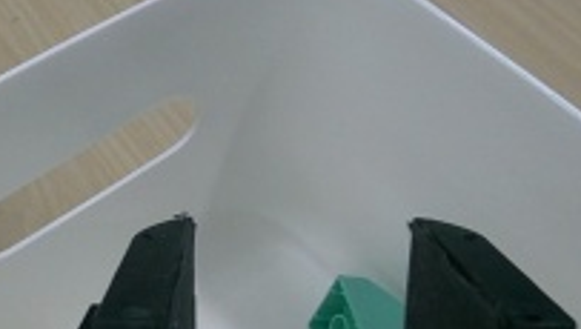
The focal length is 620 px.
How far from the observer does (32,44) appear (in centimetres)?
35.3

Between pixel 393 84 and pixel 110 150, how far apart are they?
6.91 inches

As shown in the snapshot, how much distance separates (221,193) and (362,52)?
0.295 ft

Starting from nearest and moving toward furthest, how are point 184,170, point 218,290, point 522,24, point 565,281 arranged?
1. point 565,281
2. point 184,170
3. point 218,290
4. point 522,24

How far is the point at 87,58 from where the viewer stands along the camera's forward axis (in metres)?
0.16

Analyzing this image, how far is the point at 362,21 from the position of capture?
0.18 meters

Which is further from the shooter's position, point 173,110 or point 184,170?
point 173,110

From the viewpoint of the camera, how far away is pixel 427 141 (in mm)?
192

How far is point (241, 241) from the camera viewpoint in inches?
10.81

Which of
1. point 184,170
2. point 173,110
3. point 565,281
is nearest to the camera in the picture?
point 565,281

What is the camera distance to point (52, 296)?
21.6 cm

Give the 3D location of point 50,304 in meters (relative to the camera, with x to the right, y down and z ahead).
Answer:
(-0.088, 0.051, 0.219)

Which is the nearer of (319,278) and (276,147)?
(276,147)

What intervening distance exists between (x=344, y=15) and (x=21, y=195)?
0.633ft

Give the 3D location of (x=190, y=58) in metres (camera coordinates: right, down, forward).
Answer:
(-0.030, -0.031, 0.185)

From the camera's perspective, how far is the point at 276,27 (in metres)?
0.19

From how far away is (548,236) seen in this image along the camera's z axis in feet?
0.57

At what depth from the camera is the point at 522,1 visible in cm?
39.2

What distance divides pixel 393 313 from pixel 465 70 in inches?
4.24

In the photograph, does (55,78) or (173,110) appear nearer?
(55,78)

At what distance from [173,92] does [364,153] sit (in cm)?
6.8

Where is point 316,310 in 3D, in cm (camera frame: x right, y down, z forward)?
(1.1, 6.1, 25.8)

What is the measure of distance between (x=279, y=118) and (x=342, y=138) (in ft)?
0.08
